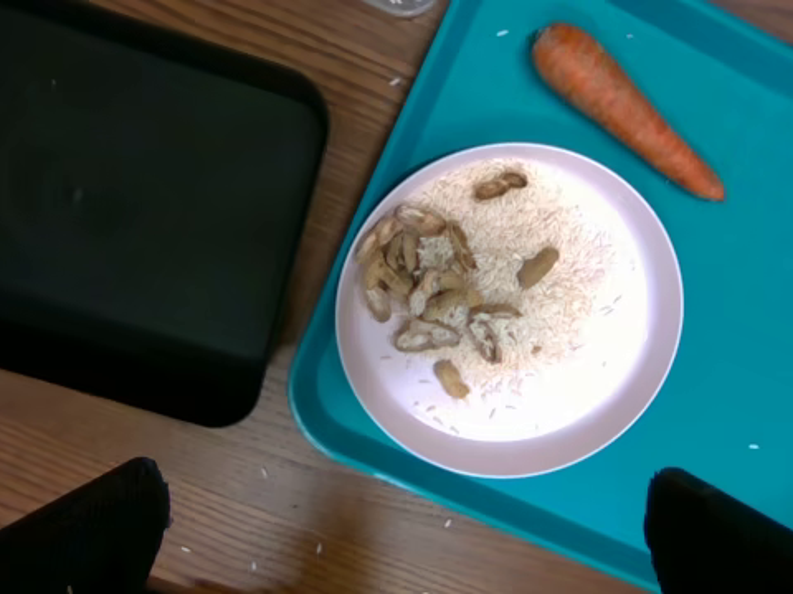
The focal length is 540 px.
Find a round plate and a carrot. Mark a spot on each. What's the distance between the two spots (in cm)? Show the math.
Round plate: at (493, 456), depth ≈ 31.6 cm
Carrot: at (580, 71), depth ≈ 25.5 cm
Gap across the image ≈ 20.4 cm
Depth gap = 31.6 - 25.5 = 6.1 cm
Straight-line distance = √(gap across the image² + depth gap²) = √(20.4² + 6.1²) = 21.3 cm
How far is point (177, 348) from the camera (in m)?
0.312
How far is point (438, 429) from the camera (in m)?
0.319
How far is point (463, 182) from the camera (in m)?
0.283
